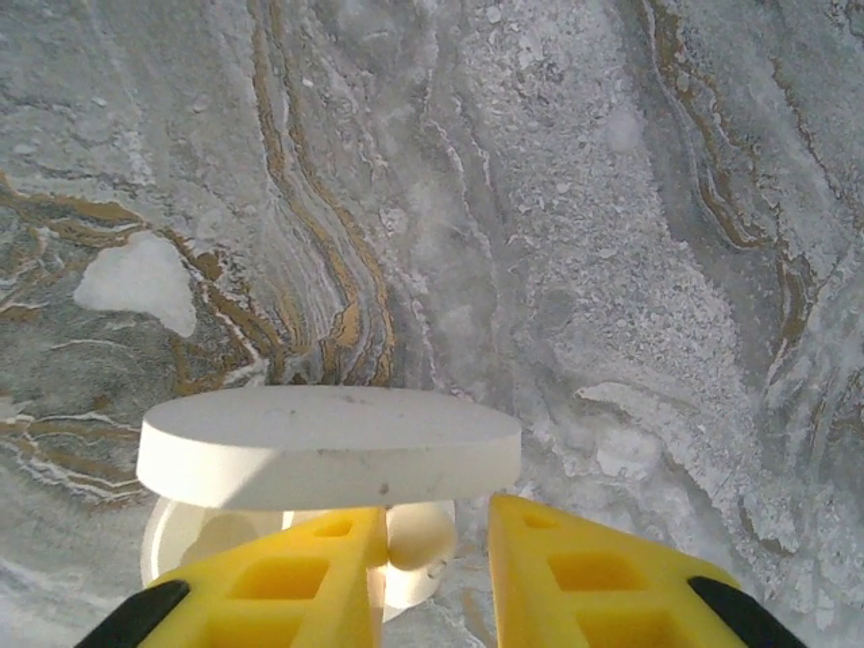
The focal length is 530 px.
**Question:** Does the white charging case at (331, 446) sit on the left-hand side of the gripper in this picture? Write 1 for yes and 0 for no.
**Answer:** 1

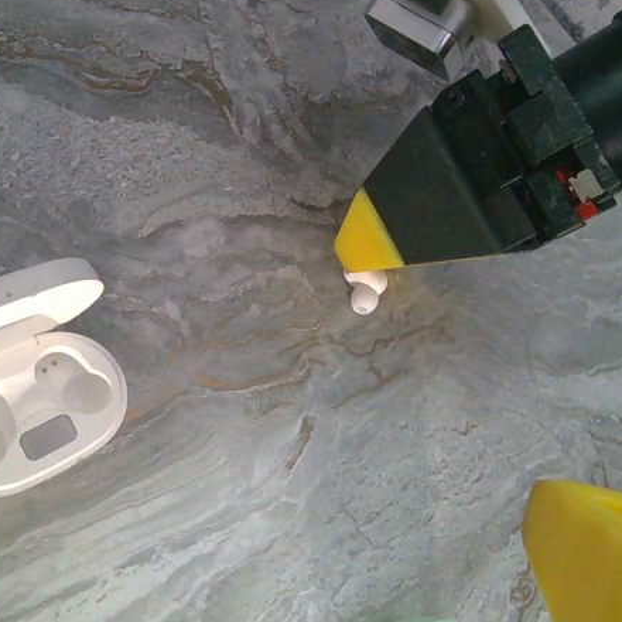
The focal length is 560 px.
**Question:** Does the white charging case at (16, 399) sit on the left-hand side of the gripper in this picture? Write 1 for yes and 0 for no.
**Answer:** 1

